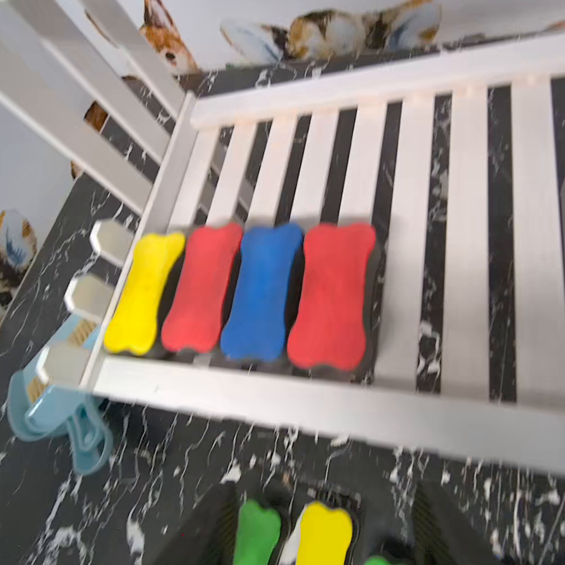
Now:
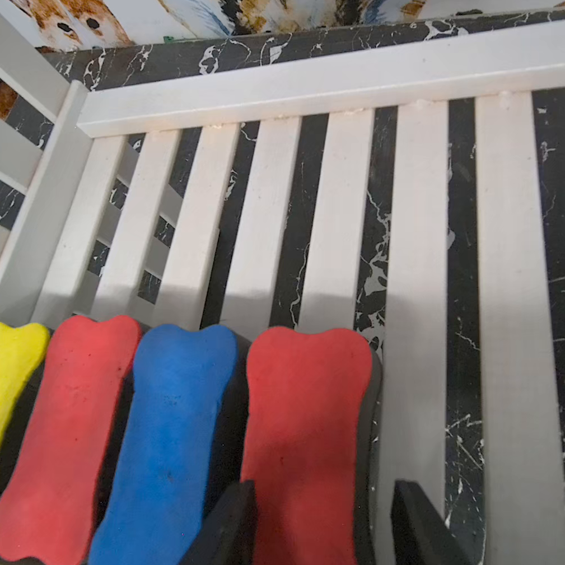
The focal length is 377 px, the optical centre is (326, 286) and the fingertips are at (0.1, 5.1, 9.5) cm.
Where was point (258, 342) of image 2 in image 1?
[311, 233]
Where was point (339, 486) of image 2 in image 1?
[355, 298]
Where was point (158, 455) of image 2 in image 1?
[257, 288]
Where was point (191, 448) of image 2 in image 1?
[276, 283]
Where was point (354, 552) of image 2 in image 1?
[363, 328]
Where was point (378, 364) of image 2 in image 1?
[382, 249]
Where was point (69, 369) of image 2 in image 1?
[201, 252]
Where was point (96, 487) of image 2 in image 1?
[222, 309]
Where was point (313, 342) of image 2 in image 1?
[342, 230]
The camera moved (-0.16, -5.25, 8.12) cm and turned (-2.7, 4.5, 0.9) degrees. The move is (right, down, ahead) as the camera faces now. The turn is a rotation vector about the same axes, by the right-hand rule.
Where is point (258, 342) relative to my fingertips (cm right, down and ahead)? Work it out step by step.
In image 1: (311, 233)
Lens distortion: small
Corrected for the turn = (311, 233) rotated by (2.7, -4.5, -0.9) degrees = (280, 215)
Parallax in y = 215 - 342 = -127 px
Pixels from centre = 215 - 286 = -71 px
Depth = (focal length · move down - pixels from centre · move ahead) / parallax = (377 · (-5.25) - (-71) · 8.12) / (-127) = (-1979.25 - (-576.52)) / (-127) = -1402.73 / (-127) = 11.0 cm
Right of the camera = (x - centre x) · depth / focal length = (258 - 326) · 11.0 / 377 = -2.0 cm
Down from the camera = (y - centre y) · depth / focal length = (342 - 286) · 11.0 / 377 = 1.6 cm
Offset = (right, down, depth) - fingertips = (-2.0, 1.6, 11.0) - (0.1, 5.1, 9.5) = (-2.1, -3.5, 1.5) cm
If I closed now, would that point be between the fingertips? no
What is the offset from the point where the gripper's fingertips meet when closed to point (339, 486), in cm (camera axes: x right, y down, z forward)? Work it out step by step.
In image 1: (355, 298)
Lens distortion: small
Corrected for the turn = (355, 298) rotated by (2.7, -4.5, -0.9) degrees = (325, 280)
Parallax in y = 280 - 486 = -206 px
Pixels from centre = 280 - 286 = -6 px
Depth = (focal length · move down - pixels from centre · move ahead) / parallax = (377 · (-5.25) - (-6) · 8.12) / (-206) = (-1979.25 - (-48.72)) / (-206) = -1930.53 / (-206) = 9.4 cm
Right of the camera ≈ 0.3 cm
Down from the camera ≈ 4.6 cm
Offset = (right, down, depth) - fingertips = (0.3, 4.6, 9.4) - (0.1, 5.1, 9.5) = (0.2, -0.5, -0.1) cm
If I closed now, would that point be between the fingertips? yes
